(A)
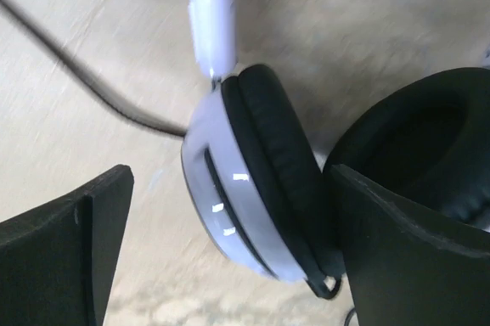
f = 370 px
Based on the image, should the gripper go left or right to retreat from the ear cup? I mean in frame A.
left
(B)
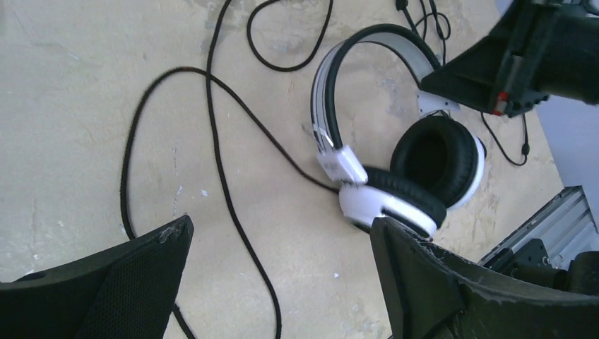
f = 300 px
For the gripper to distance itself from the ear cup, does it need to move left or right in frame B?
left
